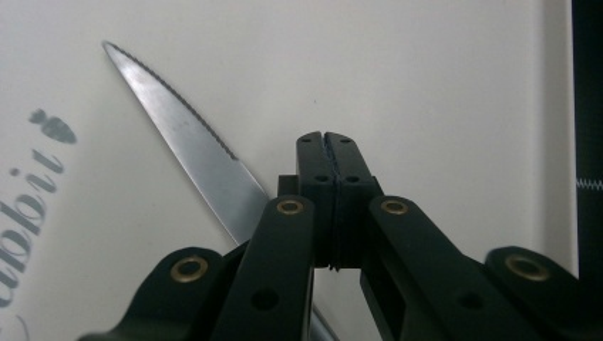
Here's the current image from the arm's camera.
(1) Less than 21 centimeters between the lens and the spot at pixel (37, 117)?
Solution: yes
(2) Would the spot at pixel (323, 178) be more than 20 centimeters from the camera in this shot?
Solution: no
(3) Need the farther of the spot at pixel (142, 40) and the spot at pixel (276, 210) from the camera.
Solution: The spot at pixel (142, 40), it's more distant.
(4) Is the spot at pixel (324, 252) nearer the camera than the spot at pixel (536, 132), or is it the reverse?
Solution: The spot at pixel (324, 252) is nearer the lens.
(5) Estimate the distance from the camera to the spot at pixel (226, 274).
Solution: 6.1 centimeters.
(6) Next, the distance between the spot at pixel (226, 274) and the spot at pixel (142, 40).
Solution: Around 12.1 centimeters, point to point.
